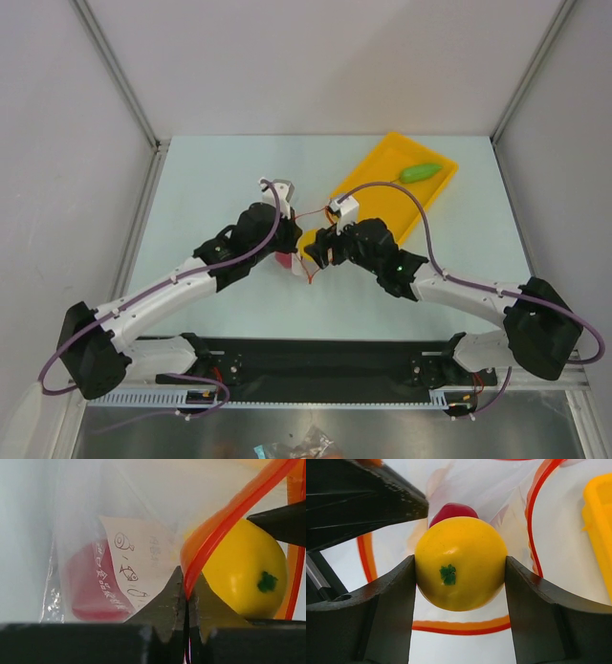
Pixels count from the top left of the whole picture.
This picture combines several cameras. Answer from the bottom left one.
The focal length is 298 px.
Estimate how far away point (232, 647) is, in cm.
3.3
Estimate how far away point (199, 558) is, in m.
0.120
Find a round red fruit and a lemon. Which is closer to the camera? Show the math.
Round red fruit: pixel (89, 585), depth ≈ 30.9 cm
Lemon: pixel (245, 569), depth ≈ 16.1 cm
Depths: 16.1 < 30.9
Closer: lemon
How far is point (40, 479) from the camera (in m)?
0.320
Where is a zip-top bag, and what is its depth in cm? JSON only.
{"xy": [120, 466], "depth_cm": 34.7}
